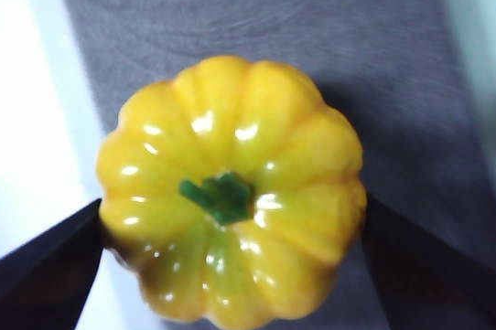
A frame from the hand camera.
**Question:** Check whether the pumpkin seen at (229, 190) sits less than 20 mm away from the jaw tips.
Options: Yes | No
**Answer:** No

